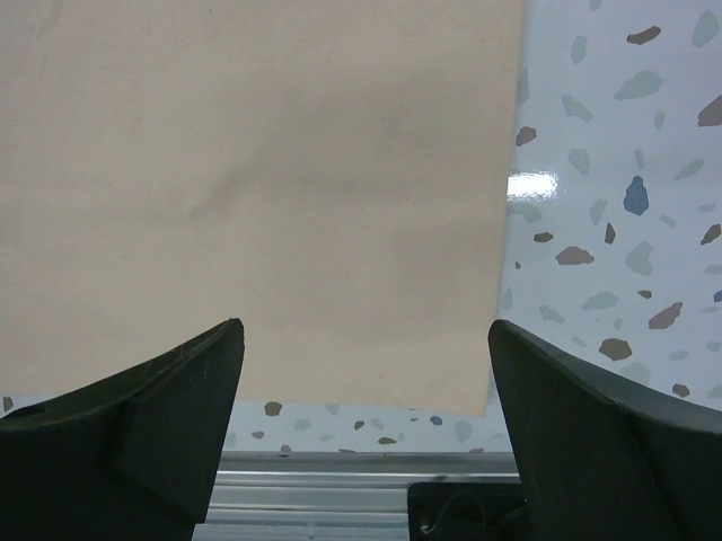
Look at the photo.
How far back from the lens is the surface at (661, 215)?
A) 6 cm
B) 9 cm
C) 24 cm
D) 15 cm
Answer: C) 24 cm
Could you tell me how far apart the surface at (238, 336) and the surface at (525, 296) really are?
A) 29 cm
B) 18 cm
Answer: B) 18 cm
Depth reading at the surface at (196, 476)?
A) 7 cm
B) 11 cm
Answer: B) 11 cm
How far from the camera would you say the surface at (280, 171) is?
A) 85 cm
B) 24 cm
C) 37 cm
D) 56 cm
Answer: B) 24 cm
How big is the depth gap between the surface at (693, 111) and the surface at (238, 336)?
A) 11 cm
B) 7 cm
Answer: B) 7 cm
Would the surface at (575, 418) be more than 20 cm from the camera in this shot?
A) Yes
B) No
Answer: B) No
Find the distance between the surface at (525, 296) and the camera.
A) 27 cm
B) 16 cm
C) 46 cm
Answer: A) 27 cm
